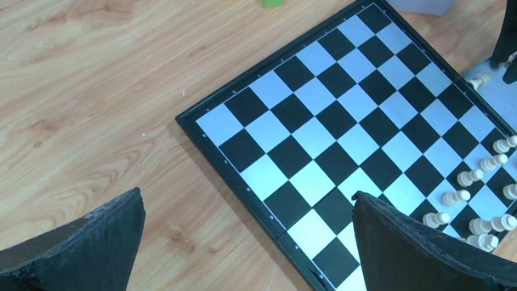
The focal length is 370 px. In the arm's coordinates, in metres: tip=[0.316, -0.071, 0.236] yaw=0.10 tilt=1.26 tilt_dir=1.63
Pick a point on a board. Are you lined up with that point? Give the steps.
Board: pixel (354, 116)
Spot straight below the gripper: (220, 255)
Offset right in the picture ≈ 0.142 m
Offset up in the picture ≈ 0.151 m
Picture right, in the arm's axes = (cos(yaw), sin(yaw)) = (cos(0.10), sin(0.10)) = (0.995, 0.100)
Picture up, in the arm's axes = (-sin(yaw), cos(yaw)) = (-0.100, 0.995)
Move = offset right × picture right + offset up × picture up = 0.142 × (0.995, 0.100) + 0.151 × (-0.100, 0.995) = (0.126, 0.164) m
New position = tip + move = (0.316, -0.071) + (0.126, 0.164) = (0.442, 0.093) m
Length of the move = √(0.126² + 0.164²) = 0.207 m
Lined up (within 0.02 m)? 0.207 ≥ 0.02, so no
